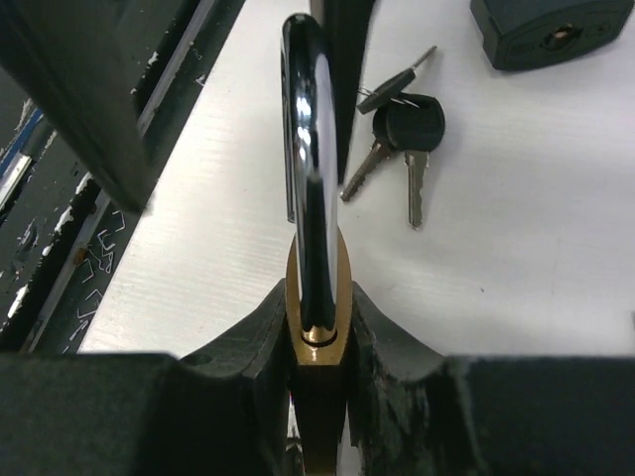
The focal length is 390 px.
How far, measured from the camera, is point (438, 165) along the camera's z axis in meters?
0.178

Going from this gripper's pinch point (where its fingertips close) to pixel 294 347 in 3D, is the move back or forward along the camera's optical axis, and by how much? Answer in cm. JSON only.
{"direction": "back", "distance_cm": 6.2}

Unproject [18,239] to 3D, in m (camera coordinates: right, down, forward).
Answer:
(-0.164, -0.002, 0.207)

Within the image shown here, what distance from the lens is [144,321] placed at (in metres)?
0.176

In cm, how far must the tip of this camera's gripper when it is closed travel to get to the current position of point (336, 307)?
5.5

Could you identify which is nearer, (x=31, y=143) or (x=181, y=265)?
(x=181, y=265)

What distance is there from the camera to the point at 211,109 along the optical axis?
8.63 inches

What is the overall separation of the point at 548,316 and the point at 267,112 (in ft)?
0.540

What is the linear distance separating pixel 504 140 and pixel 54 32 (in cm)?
17.0

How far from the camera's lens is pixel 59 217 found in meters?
0.208

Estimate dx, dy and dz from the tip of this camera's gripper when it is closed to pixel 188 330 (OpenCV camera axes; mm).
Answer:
(-58, 20, 20)

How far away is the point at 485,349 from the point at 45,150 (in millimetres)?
263

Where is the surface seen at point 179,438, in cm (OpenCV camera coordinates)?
(-1.5, 2.1, 4.2)

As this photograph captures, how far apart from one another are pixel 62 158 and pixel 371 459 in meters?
0.238

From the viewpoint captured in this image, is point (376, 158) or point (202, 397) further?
point (376, 158)

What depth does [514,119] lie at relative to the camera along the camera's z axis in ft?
0.589

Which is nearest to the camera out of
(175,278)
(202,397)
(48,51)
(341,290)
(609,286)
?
(202,397)

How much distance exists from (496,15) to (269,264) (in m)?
0.153

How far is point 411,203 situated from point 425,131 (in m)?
0.034

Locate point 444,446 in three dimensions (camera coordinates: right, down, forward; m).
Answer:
(0.014, 0.022, 0.042)

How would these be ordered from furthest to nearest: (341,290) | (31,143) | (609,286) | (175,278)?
(31,143) > (175,278) > (609,286) > (341,290)

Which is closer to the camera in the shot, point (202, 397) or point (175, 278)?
point (202, 397)

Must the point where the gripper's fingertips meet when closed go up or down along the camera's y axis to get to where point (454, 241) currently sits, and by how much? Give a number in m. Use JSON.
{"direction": "up", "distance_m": 0.019}

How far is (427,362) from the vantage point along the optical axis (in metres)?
0.074

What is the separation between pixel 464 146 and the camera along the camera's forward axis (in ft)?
0.587

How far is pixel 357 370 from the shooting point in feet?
0.320

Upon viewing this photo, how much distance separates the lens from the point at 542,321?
14.4 cm
